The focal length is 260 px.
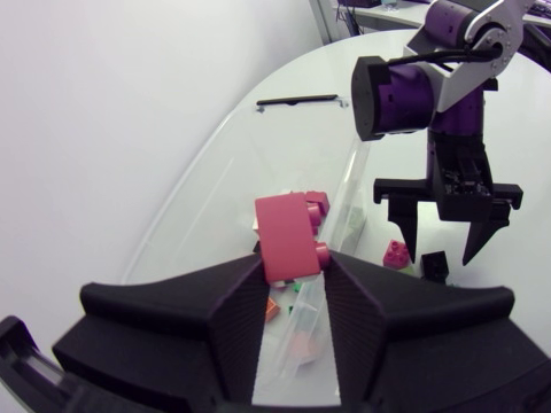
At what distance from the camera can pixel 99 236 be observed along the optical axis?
437 mm

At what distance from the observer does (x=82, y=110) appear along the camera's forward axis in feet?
1.22

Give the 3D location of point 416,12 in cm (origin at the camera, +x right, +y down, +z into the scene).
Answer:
(60.6, -85.3, 78.1)

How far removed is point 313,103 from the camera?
27.4 centimetres

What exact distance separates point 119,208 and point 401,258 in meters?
0.52

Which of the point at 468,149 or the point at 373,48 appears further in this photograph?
the point at 373,48

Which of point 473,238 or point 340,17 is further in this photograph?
point 340,17

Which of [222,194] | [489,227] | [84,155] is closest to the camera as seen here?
[489,227]

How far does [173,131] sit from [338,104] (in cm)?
45.4

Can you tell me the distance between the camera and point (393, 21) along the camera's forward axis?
89.7 centimetres

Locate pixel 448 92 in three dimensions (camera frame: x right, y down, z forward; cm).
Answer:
(12.4, -8.1, 14.4)

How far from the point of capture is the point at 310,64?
72.9cm

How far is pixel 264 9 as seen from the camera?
0.79 metres

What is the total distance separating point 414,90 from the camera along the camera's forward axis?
156mm

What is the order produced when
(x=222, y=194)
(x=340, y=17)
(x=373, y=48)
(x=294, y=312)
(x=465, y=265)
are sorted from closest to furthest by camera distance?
(x=294, y=312)
(x=465, y=265)
(x=222, y=194)
(x=373, y=48)
(x=340, y=17)

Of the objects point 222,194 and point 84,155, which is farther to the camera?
point 84,155

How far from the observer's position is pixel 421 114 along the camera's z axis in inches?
6.41

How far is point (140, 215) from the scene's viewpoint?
20.62 inches

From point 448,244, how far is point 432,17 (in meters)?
0.27

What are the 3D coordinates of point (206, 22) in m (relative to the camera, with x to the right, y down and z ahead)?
(-0.211, -0.515, 0.586)

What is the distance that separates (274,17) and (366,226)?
0.94 metres

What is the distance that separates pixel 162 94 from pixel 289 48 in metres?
0.69

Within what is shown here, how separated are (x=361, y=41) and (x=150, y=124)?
71.8cm
